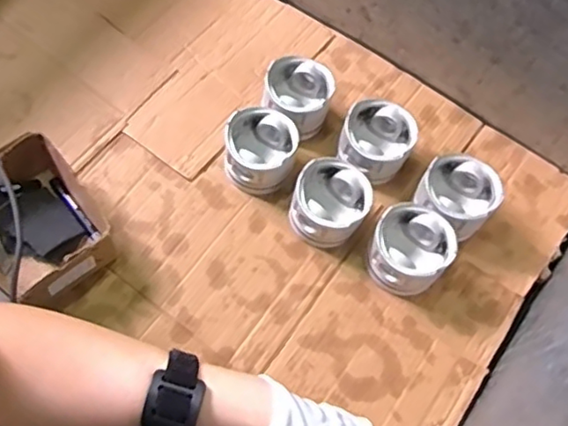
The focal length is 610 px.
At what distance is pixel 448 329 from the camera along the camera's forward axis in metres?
0.88

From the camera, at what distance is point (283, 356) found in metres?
0.84

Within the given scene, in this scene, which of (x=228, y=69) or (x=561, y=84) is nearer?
(x=561, y=84)

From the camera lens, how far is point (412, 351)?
85.6 centimetres

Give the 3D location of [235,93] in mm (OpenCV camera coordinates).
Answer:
(-80, -197, 996)

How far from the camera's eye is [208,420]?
392 mm

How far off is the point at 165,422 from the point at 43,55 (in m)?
0.79

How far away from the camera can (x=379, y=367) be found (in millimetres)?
841

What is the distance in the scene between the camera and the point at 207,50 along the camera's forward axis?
102.9cm

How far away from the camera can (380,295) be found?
2.909 ft

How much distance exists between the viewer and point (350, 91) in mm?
1012

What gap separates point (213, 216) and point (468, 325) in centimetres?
38.9

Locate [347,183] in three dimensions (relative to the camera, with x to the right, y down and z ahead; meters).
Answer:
(0.088, -0.042, 0.870)

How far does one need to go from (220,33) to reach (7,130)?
39.7cm

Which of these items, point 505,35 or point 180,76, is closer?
point 505,35

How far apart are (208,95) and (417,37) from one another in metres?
0.34

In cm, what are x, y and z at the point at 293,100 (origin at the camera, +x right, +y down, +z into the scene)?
(1.4, -17.1, 92.8)

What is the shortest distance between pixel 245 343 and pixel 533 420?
36.2cm

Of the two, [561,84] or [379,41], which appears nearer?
[561,84]

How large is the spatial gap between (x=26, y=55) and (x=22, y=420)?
0.76m

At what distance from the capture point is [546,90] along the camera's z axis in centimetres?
90.9
